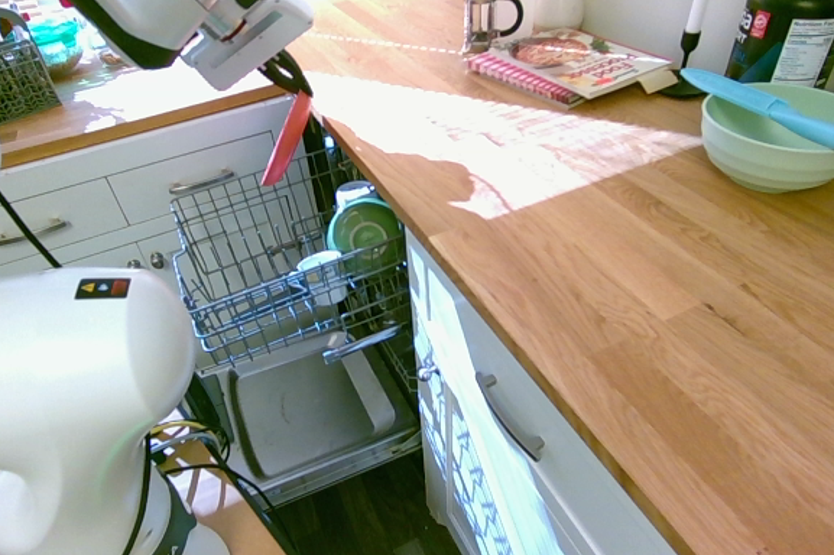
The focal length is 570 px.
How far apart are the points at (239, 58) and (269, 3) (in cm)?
10.9
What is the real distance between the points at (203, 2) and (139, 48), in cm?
9.3
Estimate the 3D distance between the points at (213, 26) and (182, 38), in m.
0.109
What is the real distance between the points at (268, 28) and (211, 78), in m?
0.130
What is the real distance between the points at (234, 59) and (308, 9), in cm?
13.6
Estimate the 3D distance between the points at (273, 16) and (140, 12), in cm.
21.1
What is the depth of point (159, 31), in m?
0.657
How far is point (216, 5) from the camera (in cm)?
69.1
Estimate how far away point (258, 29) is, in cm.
81.8
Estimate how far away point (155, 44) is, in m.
0.661
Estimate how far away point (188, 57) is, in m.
0.860
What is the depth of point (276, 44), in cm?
83.6
